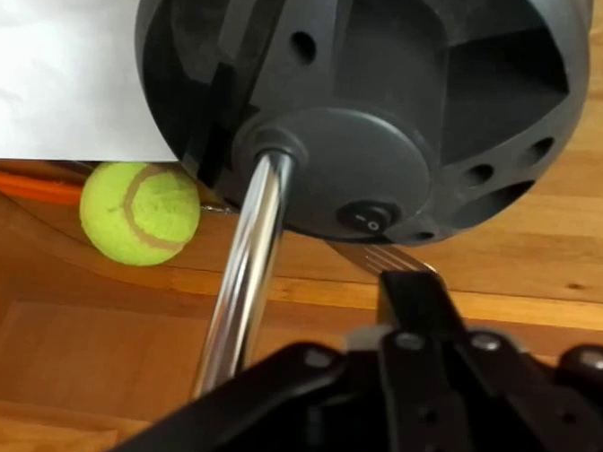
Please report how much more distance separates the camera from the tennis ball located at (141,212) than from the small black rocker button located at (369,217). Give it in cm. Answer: 10.0 cm.
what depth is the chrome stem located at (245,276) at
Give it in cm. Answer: 18.4 cm.
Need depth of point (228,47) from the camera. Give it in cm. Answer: 19.8 cm.
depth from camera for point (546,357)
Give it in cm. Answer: 42.7 cm.
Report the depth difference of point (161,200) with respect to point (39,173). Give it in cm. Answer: -6.3 cm.
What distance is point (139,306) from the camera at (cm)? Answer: 49.0 cm.
